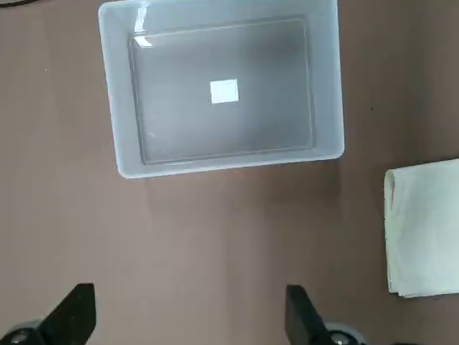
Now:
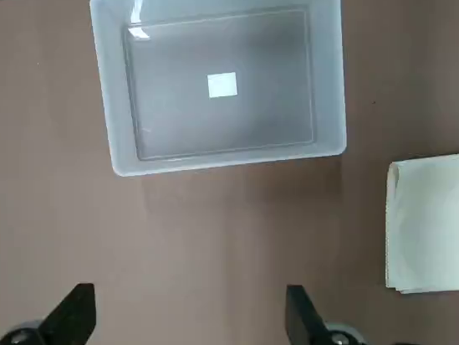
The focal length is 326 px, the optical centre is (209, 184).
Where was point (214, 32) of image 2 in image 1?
[216, 40]
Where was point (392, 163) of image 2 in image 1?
[388, 171]
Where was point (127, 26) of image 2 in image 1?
[131, 35]
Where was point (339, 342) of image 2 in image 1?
on the gripper
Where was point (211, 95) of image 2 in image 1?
[213, 101]
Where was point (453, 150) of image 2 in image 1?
[450, 155]
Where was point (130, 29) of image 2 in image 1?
[135, 38]
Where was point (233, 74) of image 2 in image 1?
[235, 80]
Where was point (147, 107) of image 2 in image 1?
[151, 113]
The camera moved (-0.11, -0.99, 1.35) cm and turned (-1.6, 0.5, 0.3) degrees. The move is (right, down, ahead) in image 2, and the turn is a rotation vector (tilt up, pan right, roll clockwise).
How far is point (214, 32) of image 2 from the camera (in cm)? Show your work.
Same point in image 1: (216, 40)
Lens distortion: small
Corrected for the turn = (216, 40) rotated by (1.6, -0.5, -0.3) degrees = (212, 29)
Parallax in y = 29 - 32 = -3 px, too small to triangulate
Estimated depth ~ 52.0 cm
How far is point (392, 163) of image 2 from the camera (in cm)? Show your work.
Same point in image 1: (388, 171)
Lens distortion: small
Corrected for the turn = (388, 171) rotated by (1.6, -0.5, -0.3) degrees = (384, 161)
Parallax in x = 384 - 392 = -8 px, too small to triangulate
Estimated depth ~ 53.8 cm
